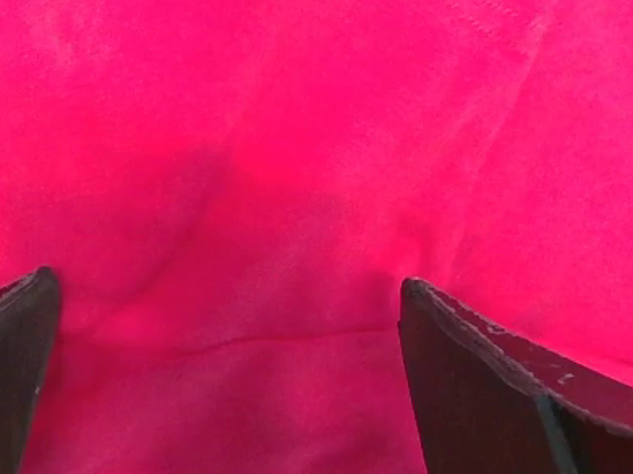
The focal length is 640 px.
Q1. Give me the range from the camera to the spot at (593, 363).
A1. 21.5 cm

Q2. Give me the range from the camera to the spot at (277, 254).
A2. 16.5 cm

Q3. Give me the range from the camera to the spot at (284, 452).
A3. 17.5 cm

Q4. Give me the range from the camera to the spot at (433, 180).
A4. 17.9 cm

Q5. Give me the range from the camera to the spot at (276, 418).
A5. 17.3 cm

